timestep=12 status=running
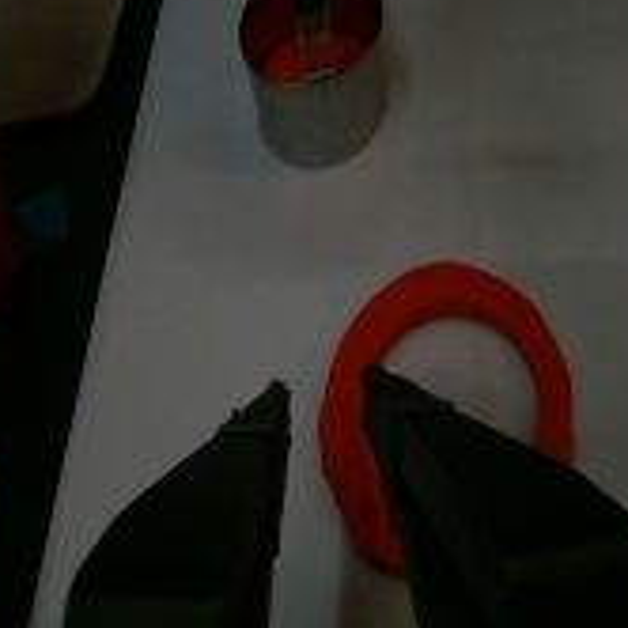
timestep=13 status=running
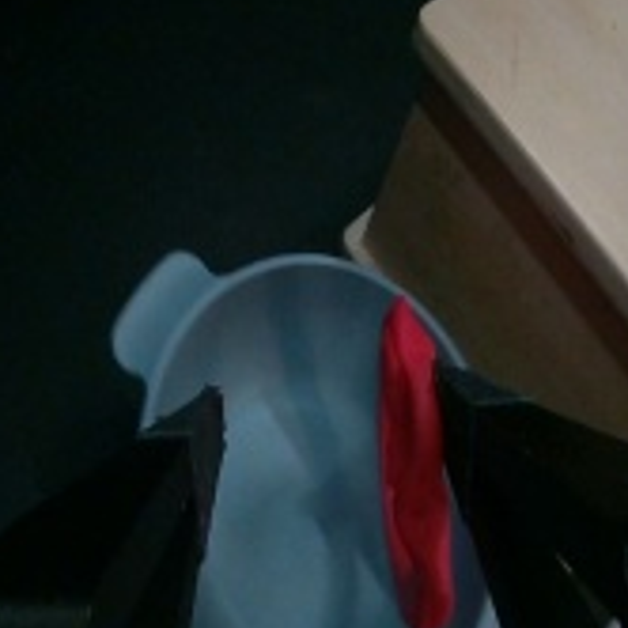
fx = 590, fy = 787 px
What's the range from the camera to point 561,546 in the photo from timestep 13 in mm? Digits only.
89
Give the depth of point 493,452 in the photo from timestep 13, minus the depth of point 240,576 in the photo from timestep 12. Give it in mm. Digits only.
30
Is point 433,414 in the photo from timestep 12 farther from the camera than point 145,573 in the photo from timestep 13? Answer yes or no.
yes
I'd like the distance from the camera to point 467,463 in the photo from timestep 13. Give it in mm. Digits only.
127
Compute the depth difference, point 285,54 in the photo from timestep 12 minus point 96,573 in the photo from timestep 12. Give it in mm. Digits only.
182
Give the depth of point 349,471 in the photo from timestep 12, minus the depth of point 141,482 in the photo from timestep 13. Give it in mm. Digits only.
87
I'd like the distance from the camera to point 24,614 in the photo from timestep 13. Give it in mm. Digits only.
71
